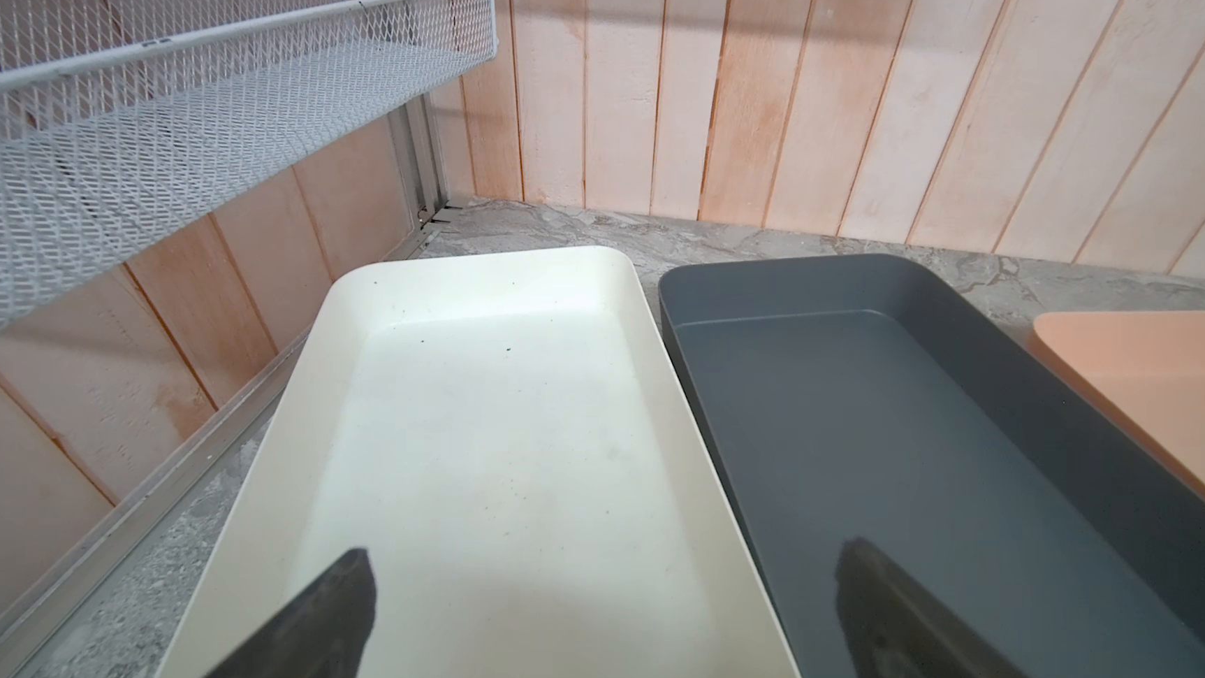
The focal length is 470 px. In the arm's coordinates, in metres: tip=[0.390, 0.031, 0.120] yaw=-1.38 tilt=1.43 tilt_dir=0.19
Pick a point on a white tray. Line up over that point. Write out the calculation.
White tray: pixel (482, 438)
Where the gripper would land: below the image
Error right in the image ≈ -0.063 m
Error up in the image ≈ 0.118 m
Image right, in the arm's axes = (cos(yaw), sin(yaw)) = (cos(-1.38), sin(-1.38)) = (0.190, -0.982)
Image up, in the arm's axes = (-sin(yaw), cos(yaw)) = (0.982, 0.190)
Move = error right × image right + error up × image up = -0.063 × (0.190, -0.982) + 0.118 × (0.982, 0.190) = (0.104, 0.084) m
Target = tip + move = (0.390, 0.031) + (0.104, 0.084) = (0.494, 0.115) m
Distance to move = √(0.104² + 0.084²) = 0.134 m
Lined up before the move (within 0.02 m)? 0.134 ≥ 0.02, so no
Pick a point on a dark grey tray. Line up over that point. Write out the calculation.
Dark grey tray: pixel (887, 426)
Where the gripper would land: below the image
Error right in the image ≈ 0.158 m
Error up in the image ≈ 0.126 m
Image right, in the arm's axes = (cos(yaw), sin(yaw)) = (cos(-1.38), sin(-1.38)) = (0.190, -0.982)
Image up, in the arm's axes = (-sin(yaw), cos(yaw)) = (0.982, 0.190)
Move = error right × image right + error up × image up = 0.158 × (0.190, -0.982) + 0.126 × (0.982, 0.190) = (0.154, -0.131) m
Target = tip + move = (0.390, 0.031) + (0.154, -0.131) = (0.544, -0.100) m
Distance to move = √(0.154² + (-0.131)²) = 0.202 m
Lined up before the move (within 0.02 m)? 0.202 ≥ 0.02, so no
